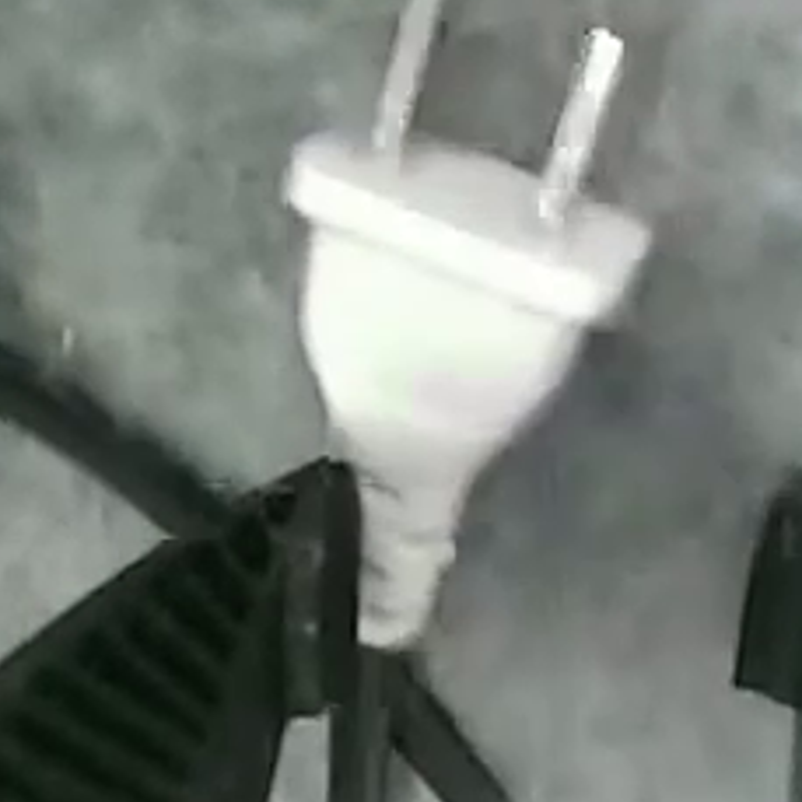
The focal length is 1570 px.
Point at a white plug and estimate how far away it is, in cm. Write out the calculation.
Pixel: (460, 267)
Endpoints: (312, 232), (558, 381)
Size in the image = √((558 - 312)² + (381 - 232)²) = 288 px
Real size ≈ 2.0 cm
Distance from the camera = focal length · real size / size in the image = 1570 · 2.0 / 288 = 10.9 cm
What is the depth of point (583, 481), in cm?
12.4
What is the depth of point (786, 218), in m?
0.116
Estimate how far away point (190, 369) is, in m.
0.120
